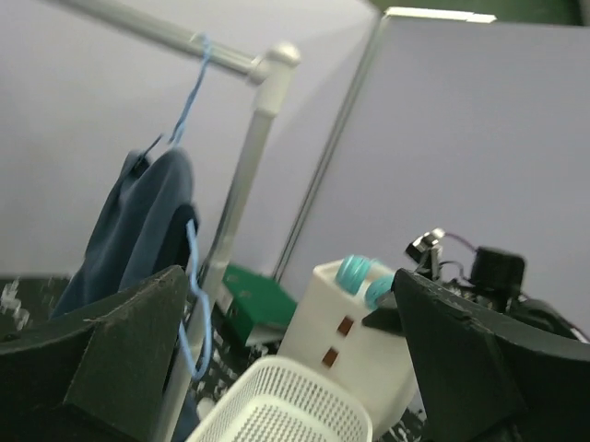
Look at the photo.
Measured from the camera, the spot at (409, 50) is 105.5 cm away.
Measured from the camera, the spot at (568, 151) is 77.9 cm away.
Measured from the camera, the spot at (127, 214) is 38.3 cm away.
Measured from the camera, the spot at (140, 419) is 11.5 cm away.
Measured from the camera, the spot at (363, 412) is 65.5 cm away.
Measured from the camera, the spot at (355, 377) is 69.4 cm away.
